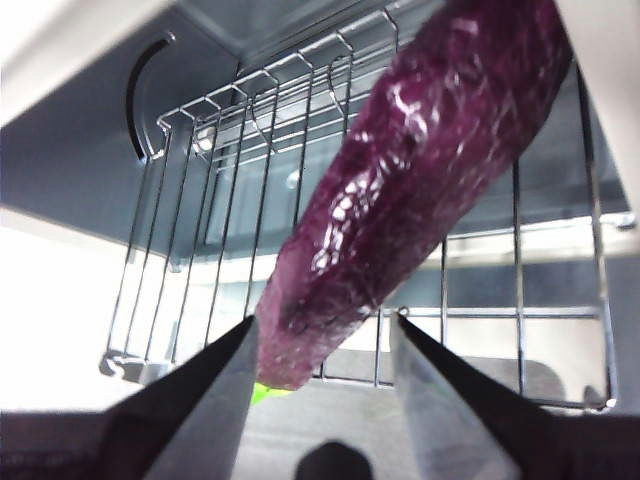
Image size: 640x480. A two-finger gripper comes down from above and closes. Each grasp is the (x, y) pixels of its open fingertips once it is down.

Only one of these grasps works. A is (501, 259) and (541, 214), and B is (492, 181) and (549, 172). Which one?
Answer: B

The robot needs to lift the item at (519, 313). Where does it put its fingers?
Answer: [[492, 242], [552, 232]]

